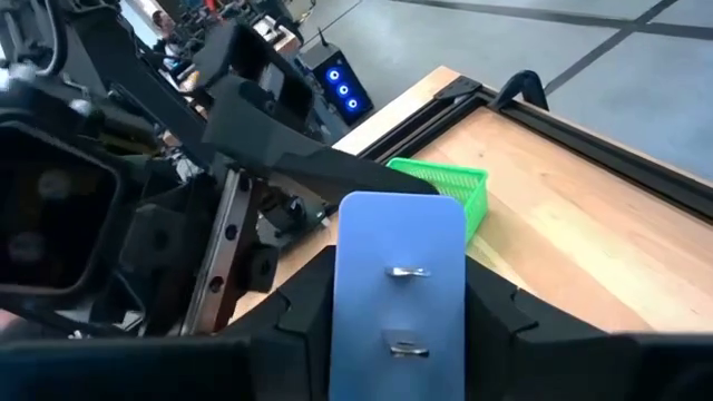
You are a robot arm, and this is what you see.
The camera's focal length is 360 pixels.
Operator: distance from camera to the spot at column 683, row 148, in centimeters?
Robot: 122.1
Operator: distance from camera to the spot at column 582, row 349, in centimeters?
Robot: 4.6
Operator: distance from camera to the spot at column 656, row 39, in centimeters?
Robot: 161.5
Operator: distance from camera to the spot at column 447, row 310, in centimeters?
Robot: 7.8
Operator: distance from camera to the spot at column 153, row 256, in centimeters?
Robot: 12.8
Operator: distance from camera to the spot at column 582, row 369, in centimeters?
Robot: 4.6
